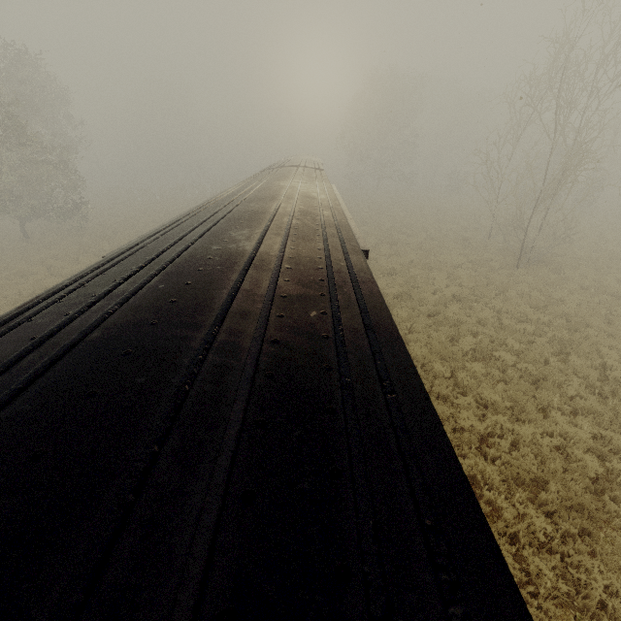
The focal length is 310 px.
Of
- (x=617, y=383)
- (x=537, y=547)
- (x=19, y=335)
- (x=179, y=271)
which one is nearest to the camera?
(x=19, y=335)

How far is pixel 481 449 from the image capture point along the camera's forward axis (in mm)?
7617

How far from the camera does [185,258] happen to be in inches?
131

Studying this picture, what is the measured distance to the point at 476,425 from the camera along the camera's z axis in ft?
24.9

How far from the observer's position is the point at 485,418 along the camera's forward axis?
7.95 m

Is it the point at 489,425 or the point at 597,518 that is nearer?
the point at 597,518

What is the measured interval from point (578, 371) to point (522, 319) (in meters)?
3.44

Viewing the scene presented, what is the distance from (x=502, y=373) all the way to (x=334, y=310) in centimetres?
995

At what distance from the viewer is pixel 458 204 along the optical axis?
33156 mm

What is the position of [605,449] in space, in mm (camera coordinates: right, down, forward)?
(6895, 3249, 7246)

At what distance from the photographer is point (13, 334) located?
229 cm

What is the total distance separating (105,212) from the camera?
34.4 meters

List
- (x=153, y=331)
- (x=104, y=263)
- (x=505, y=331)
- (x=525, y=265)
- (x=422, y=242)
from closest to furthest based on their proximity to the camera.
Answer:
(x=153, y=331)
(x=104, y=263)
(x=505, y=331)
(x=525, y=265)
(x=422, y=242)

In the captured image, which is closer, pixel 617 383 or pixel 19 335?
pixel 19 335

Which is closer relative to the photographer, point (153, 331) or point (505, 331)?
point (153, 331)

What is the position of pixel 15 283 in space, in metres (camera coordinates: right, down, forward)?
(-16.28, -1.47, 17.11)

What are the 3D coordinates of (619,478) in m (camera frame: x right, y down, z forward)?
(6.48, 3.53, 6.51)

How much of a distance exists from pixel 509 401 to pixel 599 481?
2.32m

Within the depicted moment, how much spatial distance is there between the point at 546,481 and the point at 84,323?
884 centimetres

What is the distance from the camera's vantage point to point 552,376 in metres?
9.23

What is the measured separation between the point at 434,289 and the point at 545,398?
7.35 m
